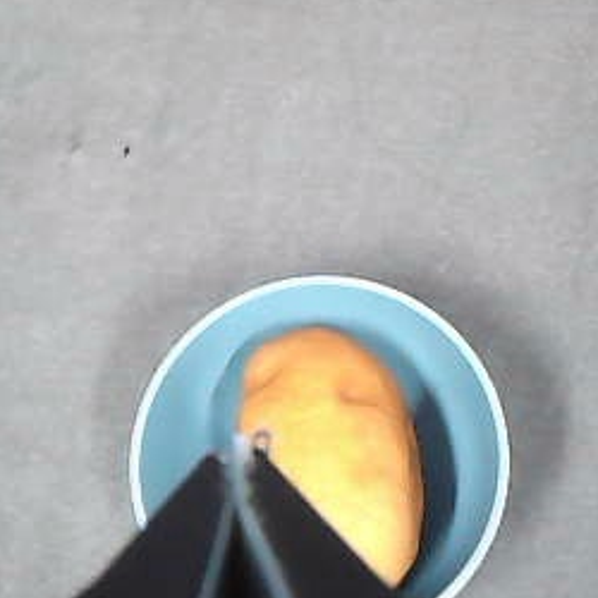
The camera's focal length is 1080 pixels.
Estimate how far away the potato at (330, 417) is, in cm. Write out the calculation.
True size ~ 7.6 cm
Edges: (262, 345), (422, 513)
Size in the image = sqrt((422 - 262)**2 + (513 - 345)**2) = 232 px
Distance from the camera = focal length * true size / size in the image = 1080 * 7.6 / 232 = 35.4 cm
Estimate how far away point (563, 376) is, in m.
0.39
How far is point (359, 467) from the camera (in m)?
0.33
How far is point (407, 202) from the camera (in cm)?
42.8
